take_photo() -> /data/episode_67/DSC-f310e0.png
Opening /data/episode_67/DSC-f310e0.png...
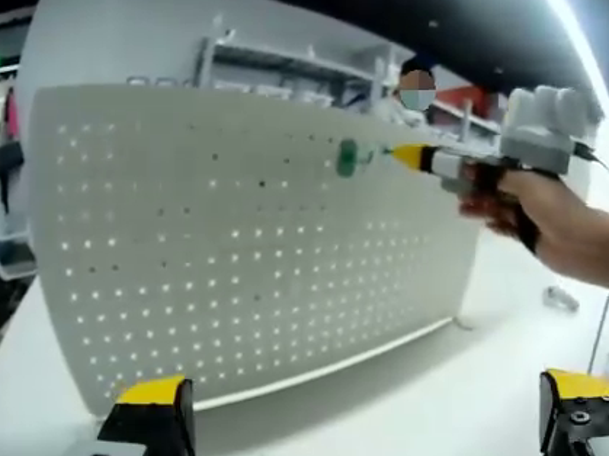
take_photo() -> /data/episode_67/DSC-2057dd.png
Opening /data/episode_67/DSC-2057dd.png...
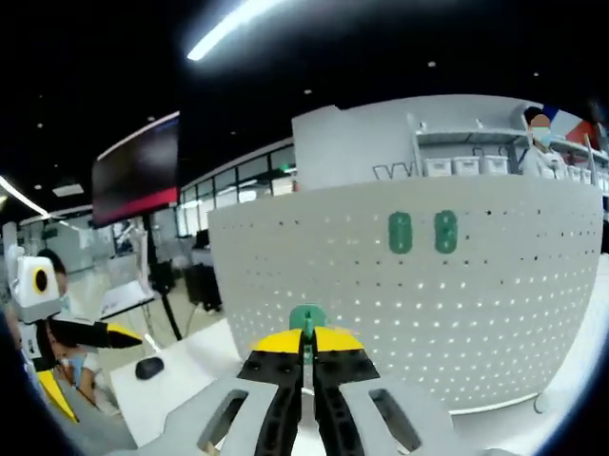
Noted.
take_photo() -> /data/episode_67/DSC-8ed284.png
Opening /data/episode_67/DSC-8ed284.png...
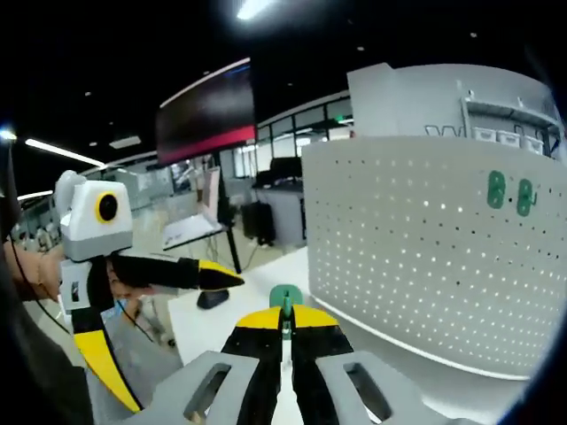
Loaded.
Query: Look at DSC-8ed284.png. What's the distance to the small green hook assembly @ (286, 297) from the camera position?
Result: 128 mm.
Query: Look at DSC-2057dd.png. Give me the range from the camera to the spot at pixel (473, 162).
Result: 1393 mm.
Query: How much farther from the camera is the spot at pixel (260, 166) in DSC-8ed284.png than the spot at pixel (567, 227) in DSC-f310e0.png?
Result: 5347 mm.
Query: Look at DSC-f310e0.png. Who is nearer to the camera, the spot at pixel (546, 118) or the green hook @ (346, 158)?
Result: The spot at pixel (546, 118).
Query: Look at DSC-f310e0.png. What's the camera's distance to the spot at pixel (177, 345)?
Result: 310 mm.
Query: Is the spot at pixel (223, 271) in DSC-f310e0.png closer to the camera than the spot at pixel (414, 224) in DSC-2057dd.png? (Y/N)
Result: N.
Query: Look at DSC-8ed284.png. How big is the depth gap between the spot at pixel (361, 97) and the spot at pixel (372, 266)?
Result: 1953 mm.
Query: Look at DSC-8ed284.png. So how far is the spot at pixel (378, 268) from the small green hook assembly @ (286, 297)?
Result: 223 mm.
